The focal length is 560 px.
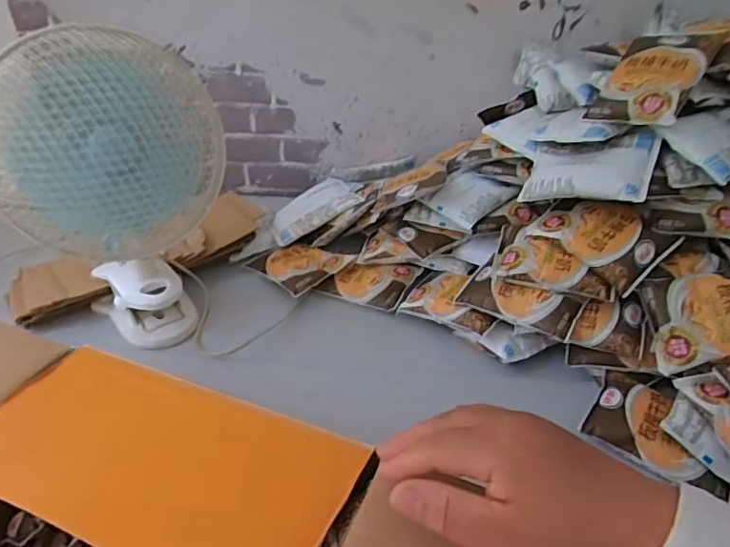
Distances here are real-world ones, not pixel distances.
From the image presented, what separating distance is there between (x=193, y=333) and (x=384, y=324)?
0.733 feet

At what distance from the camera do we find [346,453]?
0.39m

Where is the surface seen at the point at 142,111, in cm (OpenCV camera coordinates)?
(-19.7, -14.4, 50.6)

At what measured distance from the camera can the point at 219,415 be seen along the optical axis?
17.11 inches

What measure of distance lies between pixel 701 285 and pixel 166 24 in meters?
0.78

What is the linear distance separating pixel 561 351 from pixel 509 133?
0.877 ft

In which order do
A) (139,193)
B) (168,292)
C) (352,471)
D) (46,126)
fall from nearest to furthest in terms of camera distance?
(352,471) < (46,126) < (139,193) < (168,292)

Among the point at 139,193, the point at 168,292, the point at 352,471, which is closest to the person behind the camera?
the point at 352,471

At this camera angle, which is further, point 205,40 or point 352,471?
point 205,40

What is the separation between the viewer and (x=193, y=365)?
60.4 cm

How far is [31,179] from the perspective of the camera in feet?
1.59

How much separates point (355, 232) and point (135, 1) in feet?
1.50

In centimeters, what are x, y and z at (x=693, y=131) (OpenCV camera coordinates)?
(32.9, -14.2, 55.0)

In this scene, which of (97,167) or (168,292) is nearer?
(97,167)

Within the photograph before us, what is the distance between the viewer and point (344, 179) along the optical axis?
86.1cm

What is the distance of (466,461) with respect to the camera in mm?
294

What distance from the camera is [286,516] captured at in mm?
353

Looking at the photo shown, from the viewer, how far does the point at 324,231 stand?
77.7cm

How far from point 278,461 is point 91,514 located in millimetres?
119

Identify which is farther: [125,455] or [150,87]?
[150,87]

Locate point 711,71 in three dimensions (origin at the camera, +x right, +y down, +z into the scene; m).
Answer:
(0.358, -0.209, 0.567)

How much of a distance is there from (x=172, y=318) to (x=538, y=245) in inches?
16.67

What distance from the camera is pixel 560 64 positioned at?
68.8cm
